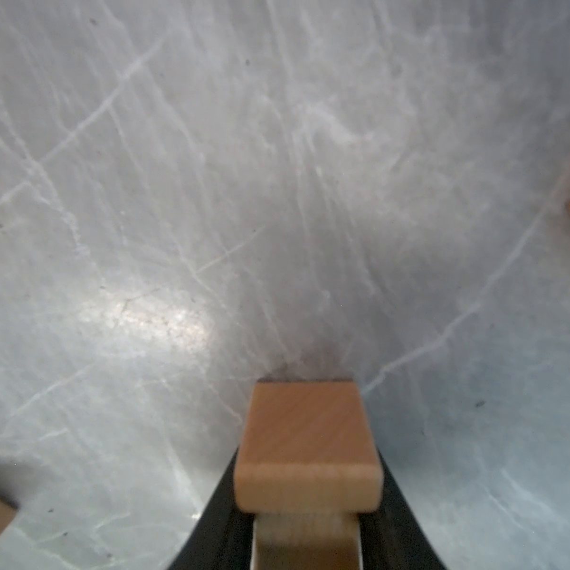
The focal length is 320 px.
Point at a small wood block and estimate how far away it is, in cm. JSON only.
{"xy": [306, 464], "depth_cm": 6.5}
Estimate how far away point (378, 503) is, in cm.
6.8
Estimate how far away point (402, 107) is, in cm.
7.3
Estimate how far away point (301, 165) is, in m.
0.076
